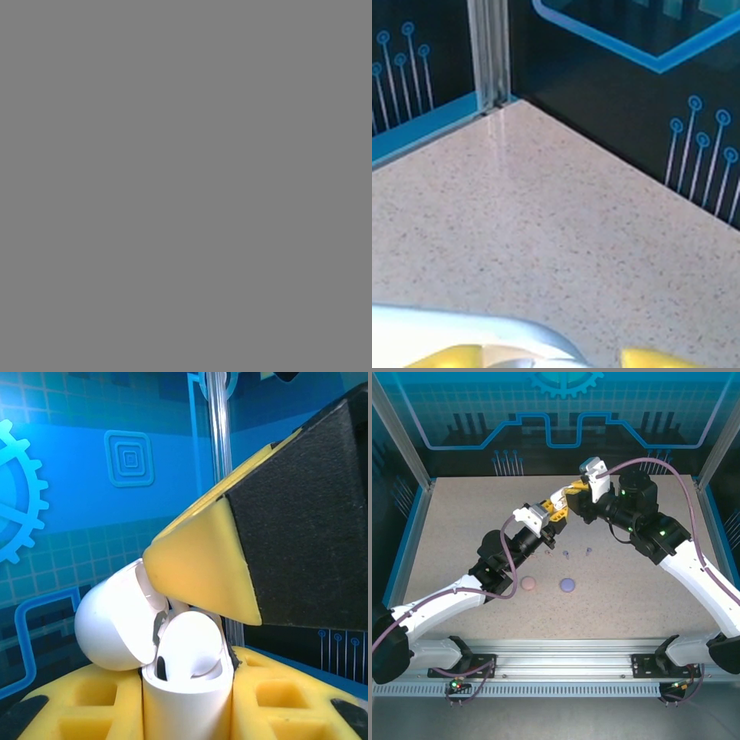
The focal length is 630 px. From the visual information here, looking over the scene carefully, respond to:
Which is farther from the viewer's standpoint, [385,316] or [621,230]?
[621,230]

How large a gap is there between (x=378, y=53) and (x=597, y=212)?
13.70 inches

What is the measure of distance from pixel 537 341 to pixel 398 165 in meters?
0.725

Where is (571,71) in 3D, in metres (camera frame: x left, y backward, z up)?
(-0.021, -0.815, 0.149)

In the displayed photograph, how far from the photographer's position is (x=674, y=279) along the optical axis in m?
0.652

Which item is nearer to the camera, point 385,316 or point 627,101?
point 385,316

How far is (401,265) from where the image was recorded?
0.663 meters

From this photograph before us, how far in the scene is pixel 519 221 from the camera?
716 millimetres

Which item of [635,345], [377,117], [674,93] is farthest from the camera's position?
[377,117]

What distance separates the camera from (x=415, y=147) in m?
0.834

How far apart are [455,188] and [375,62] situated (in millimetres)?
200

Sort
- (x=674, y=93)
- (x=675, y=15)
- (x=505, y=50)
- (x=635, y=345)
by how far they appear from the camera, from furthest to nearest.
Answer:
1. (x=505, y=50)
2. (x=674, y=93)
3. (x=675, y=15)
4. (x=635, y=345)

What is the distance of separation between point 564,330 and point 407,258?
0.189 metres

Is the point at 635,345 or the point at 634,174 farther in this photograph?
the point at 634,174

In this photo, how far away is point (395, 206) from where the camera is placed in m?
0.733

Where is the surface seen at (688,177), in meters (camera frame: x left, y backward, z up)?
(-0.155, -0.739, 0.008)

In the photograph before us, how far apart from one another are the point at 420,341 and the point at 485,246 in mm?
596

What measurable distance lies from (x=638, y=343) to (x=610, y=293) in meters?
0.063

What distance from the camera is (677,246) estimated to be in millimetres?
690

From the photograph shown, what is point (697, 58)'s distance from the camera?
0.653 metres

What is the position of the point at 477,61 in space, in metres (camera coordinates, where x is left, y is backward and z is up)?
(0.115, -0.905, 0.180)

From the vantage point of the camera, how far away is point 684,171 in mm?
740

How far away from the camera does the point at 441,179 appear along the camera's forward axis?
2.533ft
